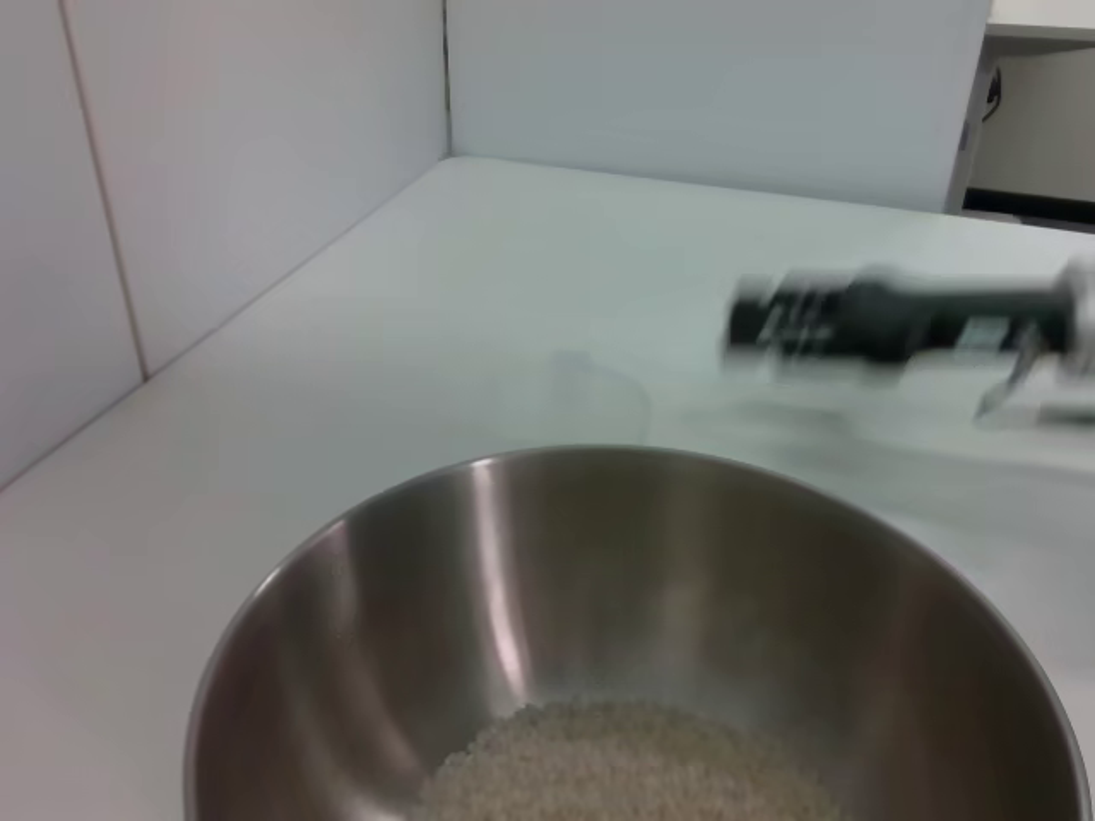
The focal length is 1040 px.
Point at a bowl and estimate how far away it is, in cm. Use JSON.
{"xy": [705, 585], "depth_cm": 37.0}
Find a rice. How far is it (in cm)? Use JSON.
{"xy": [575, 760], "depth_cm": 35.6}
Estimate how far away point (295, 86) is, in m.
0.636
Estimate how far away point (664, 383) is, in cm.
57.0
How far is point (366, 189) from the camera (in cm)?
75.3
